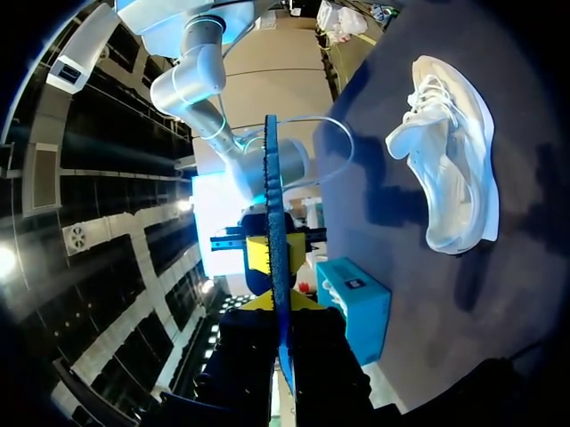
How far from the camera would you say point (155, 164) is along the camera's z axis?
4.299 meters

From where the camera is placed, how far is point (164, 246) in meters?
4.506

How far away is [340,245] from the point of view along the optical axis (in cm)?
84.4

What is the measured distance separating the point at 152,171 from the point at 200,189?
390.4 centimetres

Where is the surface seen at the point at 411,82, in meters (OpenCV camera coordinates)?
(0.248, -0.263, 0.229)

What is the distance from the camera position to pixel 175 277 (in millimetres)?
4745

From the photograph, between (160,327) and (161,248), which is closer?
(160,327)

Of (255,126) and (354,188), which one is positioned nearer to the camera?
(354,188)

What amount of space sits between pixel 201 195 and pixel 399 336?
1.821 m

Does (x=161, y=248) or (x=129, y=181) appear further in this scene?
(x=161, y=248)

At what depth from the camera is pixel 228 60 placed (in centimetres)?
177.5

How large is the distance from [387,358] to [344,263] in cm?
42.2

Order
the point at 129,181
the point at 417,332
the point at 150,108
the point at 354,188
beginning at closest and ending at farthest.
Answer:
the point at 417,332 → the point at 354,188 → the point at 129,181 → the point at 150,108

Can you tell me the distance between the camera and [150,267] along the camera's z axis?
3.803 m

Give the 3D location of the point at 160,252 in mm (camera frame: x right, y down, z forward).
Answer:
(-3359, 947, 4316)

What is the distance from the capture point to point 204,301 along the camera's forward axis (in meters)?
6.130

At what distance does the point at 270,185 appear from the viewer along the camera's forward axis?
87 mm

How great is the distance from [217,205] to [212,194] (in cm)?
11.7

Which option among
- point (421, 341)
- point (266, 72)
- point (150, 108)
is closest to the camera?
point (421, 341)

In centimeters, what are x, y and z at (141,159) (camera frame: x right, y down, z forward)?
(-371.7, -151.6, 371.9)

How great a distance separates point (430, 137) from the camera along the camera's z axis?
0.595 feet

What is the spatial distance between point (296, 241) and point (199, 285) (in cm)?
694.8

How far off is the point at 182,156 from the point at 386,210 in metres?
6.753
